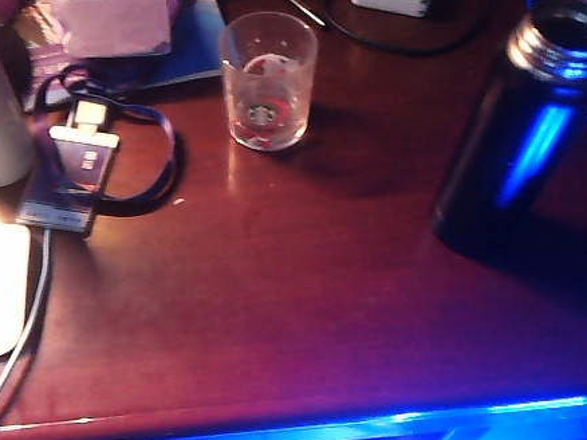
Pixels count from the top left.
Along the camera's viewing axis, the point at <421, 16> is 25.5 inches out.
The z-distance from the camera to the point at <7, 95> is 17.9 inches.
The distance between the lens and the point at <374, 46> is 24.5 inches.
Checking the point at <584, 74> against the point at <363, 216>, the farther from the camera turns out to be the point at <363, 216>.
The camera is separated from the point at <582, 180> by 21.2 inches.
